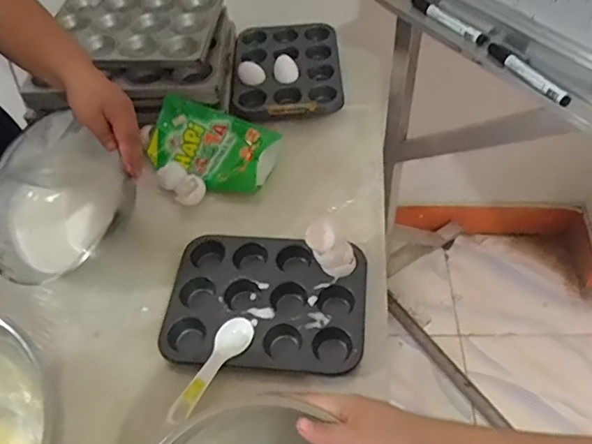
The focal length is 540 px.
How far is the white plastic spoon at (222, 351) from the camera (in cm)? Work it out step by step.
Edges: (250, 321), (166, 421)
Real size parallel to the image plane: about 15.5 cm
Size in pixels = sqrt((250 - 166)^2 + (421 - 321)^2) = 131 px
Depth = focal length * real size / size in pixels = 540 * 15.5 / 131 = 63.9 cm
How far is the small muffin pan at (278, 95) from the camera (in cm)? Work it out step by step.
Edges: (232, 76), (341, 76)
Real size parallel to the image plane: about 19.7 cm
Size in pixels = 341 - 232 = 109 px
Depth = focal length * real size / size in pixels = 540 * 19.7 / 109 = 97.6 cm
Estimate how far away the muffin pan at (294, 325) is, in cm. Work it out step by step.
Edges: (168, 300), (364, 316)
Real size parallel to the image plane: about 25.8 cm
Size in pixels = sqrt((364 - 168)^2 + (316 - 300)^2) = 197 px
Depth = focal length * real size / size in pixels = 540 * 25.8 / 197 = 70.7 cm
